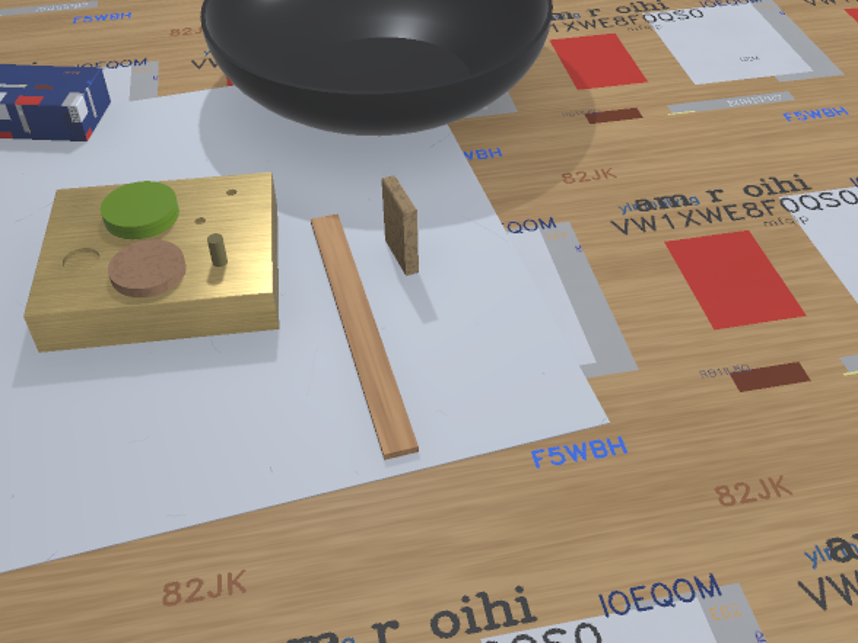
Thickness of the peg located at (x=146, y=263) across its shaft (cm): 4.2 cm
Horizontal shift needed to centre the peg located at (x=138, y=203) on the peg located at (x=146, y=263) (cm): 5.4 cm
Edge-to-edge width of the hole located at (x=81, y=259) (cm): 2.1 cm
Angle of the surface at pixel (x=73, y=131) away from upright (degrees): 0°
